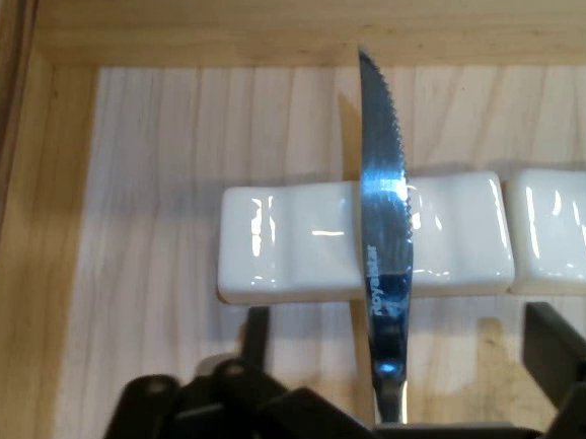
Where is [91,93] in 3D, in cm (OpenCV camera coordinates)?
(-8.9, -5.5, 27.0)

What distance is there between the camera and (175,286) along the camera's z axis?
24.5 centimetres

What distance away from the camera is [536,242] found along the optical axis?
8.53 inches

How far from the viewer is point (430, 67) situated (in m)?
0.258

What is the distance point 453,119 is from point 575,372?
0.436 ft

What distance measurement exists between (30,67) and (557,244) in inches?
6.98

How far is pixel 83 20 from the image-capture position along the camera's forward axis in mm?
233

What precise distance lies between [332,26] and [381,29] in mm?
19

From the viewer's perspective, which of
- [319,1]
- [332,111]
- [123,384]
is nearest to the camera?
[319,1]

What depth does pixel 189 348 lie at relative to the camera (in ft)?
0.782

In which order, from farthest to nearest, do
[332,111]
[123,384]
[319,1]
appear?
[332,111] → [123,384] → [319,1]

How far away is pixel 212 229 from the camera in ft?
0.822

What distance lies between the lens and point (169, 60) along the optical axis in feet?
0.857

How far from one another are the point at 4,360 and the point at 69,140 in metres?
0.094

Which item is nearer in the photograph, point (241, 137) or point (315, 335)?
point (315, 335)

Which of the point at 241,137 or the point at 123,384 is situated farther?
the point at 241,137

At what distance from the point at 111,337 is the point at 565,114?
7.89 inches

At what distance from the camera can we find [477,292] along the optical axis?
0.226 meters

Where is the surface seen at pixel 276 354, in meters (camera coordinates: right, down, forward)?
(-0.006, 0.052, 0.235)

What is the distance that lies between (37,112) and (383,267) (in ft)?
0.528

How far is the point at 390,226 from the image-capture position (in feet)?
0.722

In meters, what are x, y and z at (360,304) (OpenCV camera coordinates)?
(0.026, 0.033, 0.237)

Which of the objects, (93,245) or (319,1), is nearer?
(319,1)
